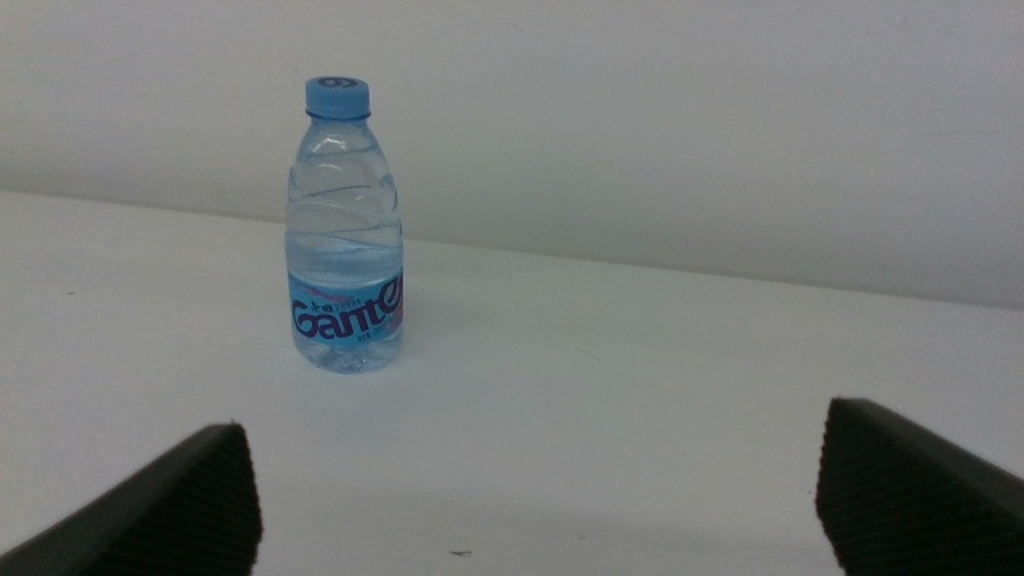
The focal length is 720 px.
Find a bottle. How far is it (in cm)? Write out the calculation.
Position in the image: (343, 234)
Edges: (344, 77), (344, 372)
Size in the image = 372 - 77 = 295 px
True size ≈ 16.4 cm
Distance from the camera = focal length * true size / size in the image = 720 * 16.4 / 295 = 40.0 cm
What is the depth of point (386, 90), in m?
0.601
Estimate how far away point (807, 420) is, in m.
0.443
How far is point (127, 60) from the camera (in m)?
0.606
